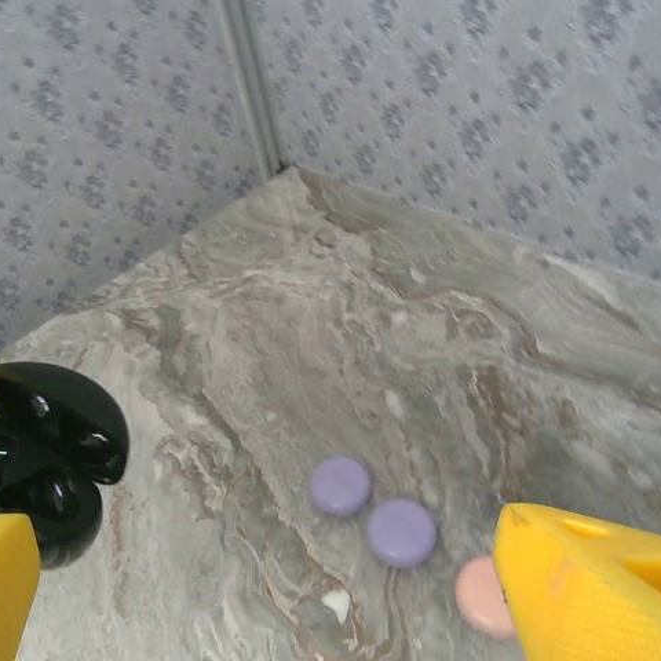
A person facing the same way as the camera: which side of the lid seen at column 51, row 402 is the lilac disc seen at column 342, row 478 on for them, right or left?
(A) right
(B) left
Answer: (A)
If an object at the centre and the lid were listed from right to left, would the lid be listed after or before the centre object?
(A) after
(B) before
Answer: (A)
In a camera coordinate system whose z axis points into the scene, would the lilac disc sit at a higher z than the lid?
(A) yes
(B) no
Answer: (A)
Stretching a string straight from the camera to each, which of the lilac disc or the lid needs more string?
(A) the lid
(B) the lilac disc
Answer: (B)
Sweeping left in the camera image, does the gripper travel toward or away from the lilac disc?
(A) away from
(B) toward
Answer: (A)
